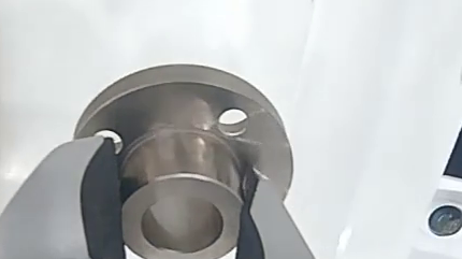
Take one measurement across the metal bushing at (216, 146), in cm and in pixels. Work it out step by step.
True size ≈ 4.3 cm
Edge pixels: (121, 191), (279, 118)
Apparent size = √((279 − 121)² + (191 − 118)²) = 174 px
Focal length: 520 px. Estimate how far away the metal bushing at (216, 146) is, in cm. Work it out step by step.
Distance = focal length × true size ÷ apparent size = 520 × 4.3 ÷ 174 = 12.9 cm
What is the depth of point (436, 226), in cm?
65.5
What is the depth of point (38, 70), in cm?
28.7
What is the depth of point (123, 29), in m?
0.277
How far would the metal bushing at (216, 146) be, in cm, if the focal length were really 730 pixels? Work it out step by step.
Distance = focal length × true size ÷ apparent size = 730 × 4.3 ÷ 174 = 18.0 cm
